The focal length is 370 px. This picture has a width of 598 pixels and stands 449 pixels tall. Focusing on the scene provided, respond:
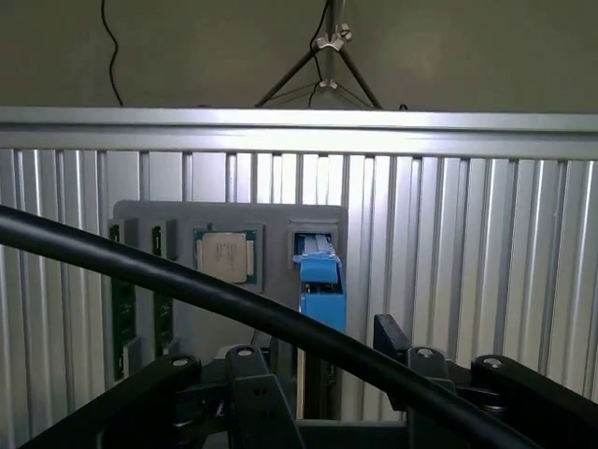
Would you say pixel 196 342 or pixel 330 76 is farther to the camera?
pixel 330 76

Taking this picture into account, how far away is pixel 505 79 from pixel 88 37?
133.9 cm

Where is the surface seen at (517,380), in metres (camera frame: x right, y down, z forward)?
(0.056, 0.039, 0.092)

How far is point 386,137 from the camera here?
1.033 feet

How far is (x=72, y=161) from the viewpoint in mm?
331

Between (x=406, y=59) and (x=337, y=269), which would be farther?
(x=406, y=59)

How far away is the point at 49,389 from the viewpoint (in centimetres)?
35.1

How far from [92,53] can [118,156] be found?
3.645 ft

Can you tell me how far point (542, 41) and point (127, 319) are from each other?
1.390 meters

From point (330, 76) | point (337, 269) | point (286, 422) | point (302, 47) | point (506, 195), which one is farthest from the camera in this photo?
point (302, 47)

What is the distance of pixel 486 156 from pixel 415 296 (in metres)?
0.135

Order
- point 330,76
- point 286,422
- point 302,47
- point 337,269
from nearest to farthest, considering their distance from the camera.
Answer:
1. point 286,422
2. point 337,269
3. point 330,76
4. point 302,47

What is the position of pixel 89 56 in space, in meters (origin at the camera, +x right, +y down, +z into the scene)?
(-0.681, -0.558, 1.182)

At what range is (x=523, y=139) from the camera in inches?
12.17

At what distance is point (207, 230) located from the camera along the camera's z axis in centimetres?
31.2

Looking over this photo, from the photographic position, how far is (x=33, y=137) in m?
0.331

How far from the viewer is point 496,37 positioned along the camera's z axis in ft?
3.742

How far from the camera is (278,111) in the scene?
1.043 ft

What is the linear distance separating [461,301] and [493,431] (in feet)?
0.885

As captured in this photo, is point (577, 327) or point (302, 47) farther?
point (302, 47)

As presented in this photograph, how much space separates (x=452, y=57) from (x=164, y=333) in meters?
1.200

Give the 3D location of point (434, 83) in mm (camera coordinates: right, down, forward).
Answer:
(426, -456, 1150)

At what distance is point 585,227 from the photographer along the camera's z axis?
12.28 inches
